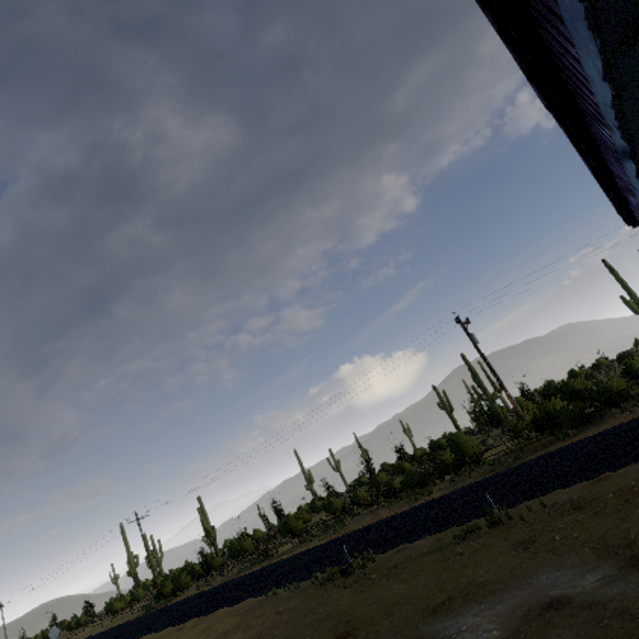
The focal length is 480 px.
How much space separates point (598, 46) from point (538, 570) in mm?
11924

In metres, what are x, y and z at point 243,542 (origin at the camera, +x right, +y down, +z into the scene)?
(-8.26, 22.57, 51.22)

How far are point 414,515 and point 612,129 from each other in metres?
25.0

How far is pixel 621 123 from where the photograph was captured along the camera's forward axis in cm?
200

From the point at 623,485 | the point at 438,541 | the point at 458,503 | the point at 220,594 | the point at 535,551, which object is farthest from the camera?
the point at 220,594

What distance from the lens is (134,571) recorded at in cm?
7250

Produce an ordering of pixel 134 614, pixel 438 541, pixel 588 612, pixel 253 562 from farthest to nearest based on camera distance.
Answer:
pixel 134 614
pixel 253 562
pixel 438 541
pixel 588 612

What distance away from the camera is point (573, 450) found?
21789mm

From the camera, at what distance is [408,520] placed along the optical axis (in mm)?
24399

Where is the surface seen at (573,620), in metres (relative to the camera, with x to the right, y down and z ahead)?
(3.80, 4.57, 8.55)

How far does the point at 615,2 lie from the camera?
3.82 ft

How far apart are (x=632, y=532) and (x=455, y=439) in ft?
125

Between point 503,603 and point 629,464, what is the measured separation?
722cm

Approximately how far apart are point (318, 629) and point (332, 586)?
4026 millimetres

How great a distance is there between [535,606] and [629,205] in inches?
285

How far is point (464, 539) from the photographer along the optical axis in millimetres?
15933

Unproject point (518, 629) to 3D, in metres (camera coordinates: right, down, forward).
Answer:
(3.17, 5.05, 9.04)

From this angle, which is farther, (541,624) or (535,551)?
(535,551)

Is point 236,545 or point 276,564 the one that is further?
point 236,545

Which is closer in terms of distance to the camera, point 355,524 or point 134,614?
point 355,524

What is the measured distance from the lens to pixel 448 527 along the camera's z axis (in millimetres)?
18295

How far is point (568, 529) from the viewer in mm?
12635

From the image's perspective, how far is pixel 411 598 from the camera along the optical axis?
13.1 meters
